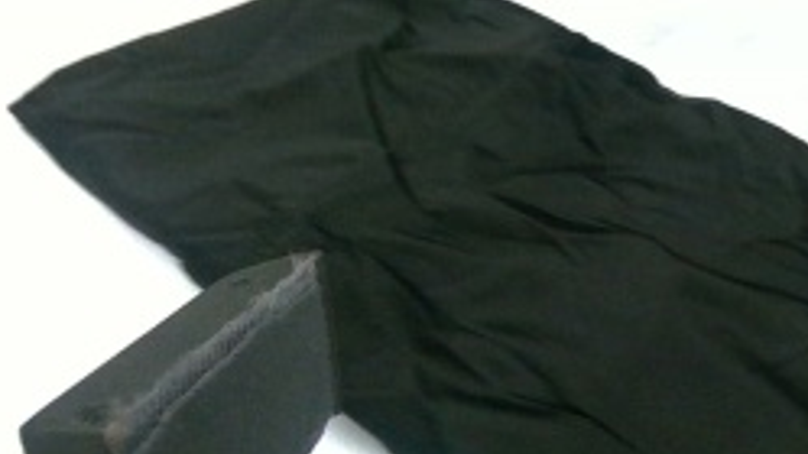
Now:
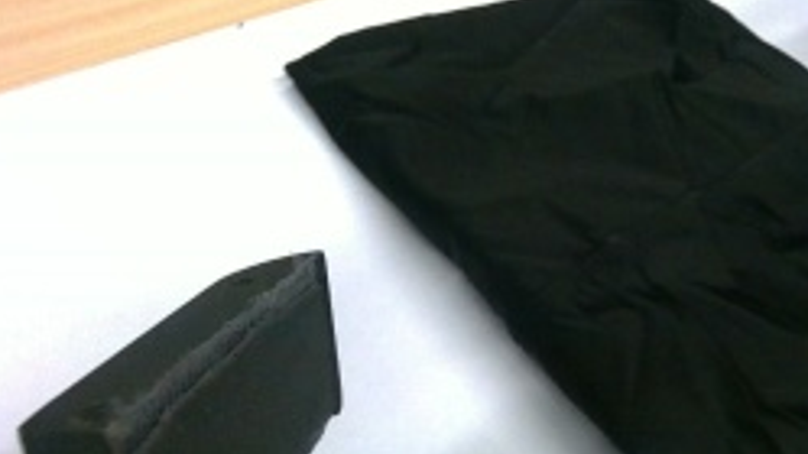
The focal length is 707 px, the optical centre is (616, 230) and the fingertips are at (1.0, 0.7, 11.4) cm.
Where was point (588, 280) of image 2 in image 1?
[266, 244]
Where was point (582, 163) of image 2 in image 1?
[293, 142]
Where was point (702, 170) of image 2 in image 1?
[418, 127]
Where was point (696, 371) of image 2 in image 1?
[375, 306]
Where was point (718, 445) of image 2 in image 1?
[402, 368]
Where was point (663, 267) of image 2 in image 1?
[346, 221]
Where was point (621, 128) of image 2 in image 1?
[330, 103]
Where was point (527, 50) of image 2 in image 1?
[257, 48]
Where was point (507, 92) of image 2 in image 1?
[228, 91]
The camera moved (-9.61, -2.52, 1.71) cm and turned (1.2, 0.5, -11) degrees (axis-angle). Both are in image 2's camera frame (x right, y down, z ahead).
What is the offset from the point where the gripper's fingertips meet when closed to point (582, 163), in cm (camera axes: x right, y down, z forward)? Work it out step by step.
Match in image 1: (293, 142)
Lens distortion: small
Without the rotation = (293, 142) rotated by (-1.2, -0.5, 11) degrees = (308, 96)
Disparity in x = 308 - 582 = -274 px
Pixels from centre = 308 - 616 = -308 px
Depth = (focal length * move right - pixels from centre * move ahead) / disparity = (707 * (-9.61) - (-308) * 1.71) / (-274) = (-6794.27 - (-526.68)) / (-274) = -6267.59 / (-274) = 22.9 cm
Right of the camera = (x - centre x) * depth / focal length = (582 - 616) * 22.9 / 707 = -1.1 cm
Down from the camera = (y - centre y) * depth / focal length = (163 - 230) * 22.9 / 707 = -2.2 cm
From the fingertips = (right, down, depth) - fingertips = (-1.1, -2.2, 22.9) - (1.0, 0.7, 11.4) = (-2.1, -2.9, 11.5) cm
Between the fingers? no
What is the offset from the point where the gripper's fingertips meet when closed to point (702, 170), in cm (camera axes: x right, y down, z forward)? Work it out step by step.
Match in image 1: (418, 127)
Lens distortion: small
Without the rotation = (418, 127) rotated by (-1.2, -0.5, 11) degrees = (434, 105)
Disparity in x = 434 - 702 = -268 px
Pixels from centre = 434 - 616 = -182 px
Depth = (focal length * move right - pixels from centre * move ahead) / disparity = (707 * (-9.61) - (-182) * 1.71) / (-268) = (-6794.27 - (-311.22)) / (-268) = -6483.05 / (-268) = 24.2 cm
Right of the camera = (x - centre x) * depth / focal length = (702 - 616) * 24.2 / 707 = 2.9 cm
Down from the camera = (y - centre y) * depth / focal length = (170 - 230) * 24.2 / 707 = -2.1 cm
From the fingertips = (right, down, depth) - fingertips = (2.9, -2.1, 24.2) - (1.0, 0.7, 11.4) = (1.9, -2.8, 12.8) cm
Between the fingers? no
